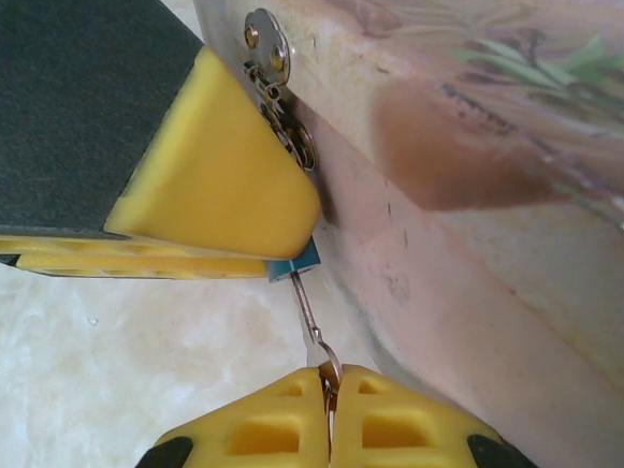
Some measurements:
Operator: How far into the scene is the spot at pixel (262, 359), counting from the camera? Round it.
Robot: Roughly 0.19 m from the viewpoint.
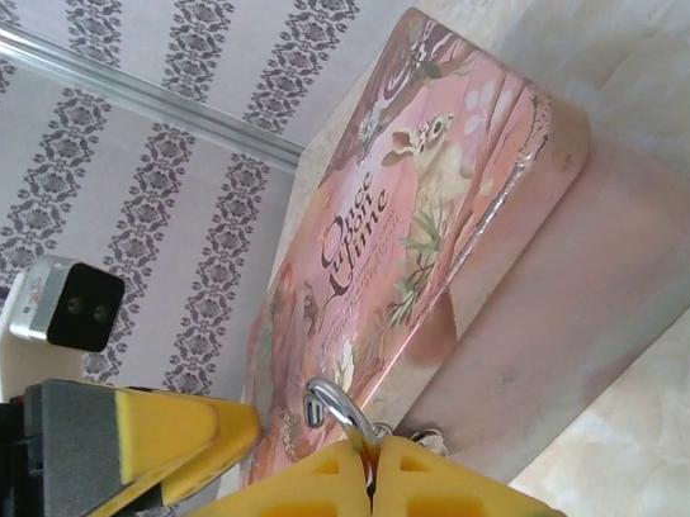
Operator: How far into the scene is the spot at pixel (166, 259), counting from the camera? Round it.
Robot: Roughly 0.80 m from the viewpoint.
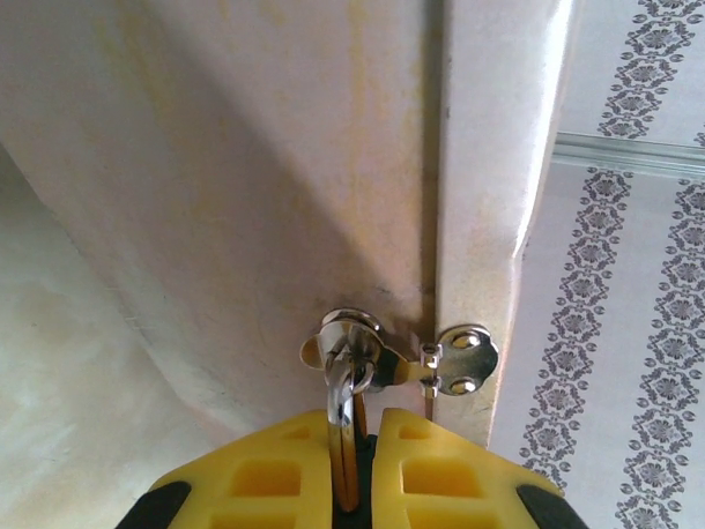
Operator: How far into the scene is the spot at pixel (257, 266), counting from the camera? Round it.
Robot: Roughly 0.08 m from the viewpoint.
